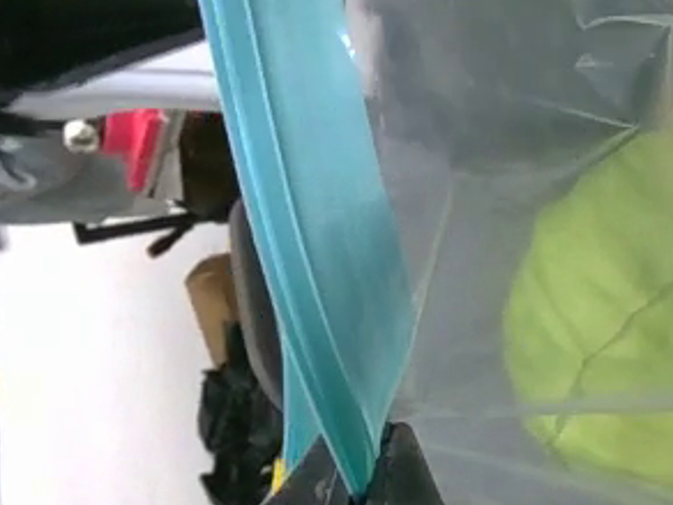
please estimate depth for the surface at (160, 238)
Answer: about 1.95 m
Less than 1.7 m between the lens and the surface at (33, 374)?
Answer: no
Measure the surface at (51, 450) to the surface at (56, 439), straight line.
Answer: about 0.03 m
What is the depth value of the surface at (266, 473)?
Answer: about 2.62 m
